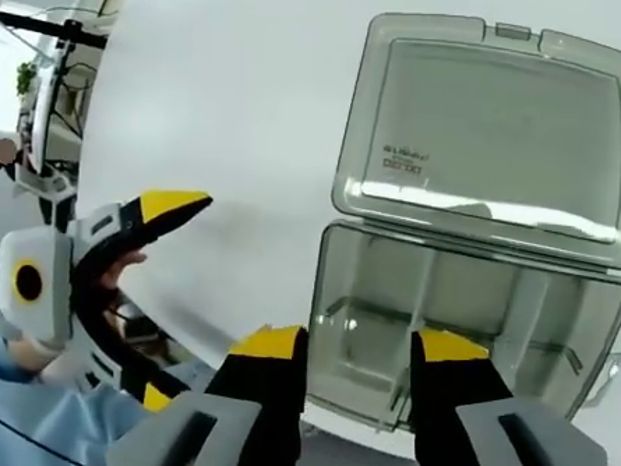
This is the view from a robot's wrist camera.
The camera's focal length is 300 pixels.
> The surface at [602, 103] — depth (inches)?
It's 3.2in away.
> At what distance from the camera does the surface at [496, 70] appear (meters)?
Approximately 0.111m.
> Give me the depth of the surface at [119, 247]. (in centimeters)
Around 18.0cm.
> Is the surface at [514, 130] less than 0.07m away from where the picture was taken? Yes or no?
no
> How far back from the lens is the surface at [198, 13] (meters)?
Estimated at 0.257m.
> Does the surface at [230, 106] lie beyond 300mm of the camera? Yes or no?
no
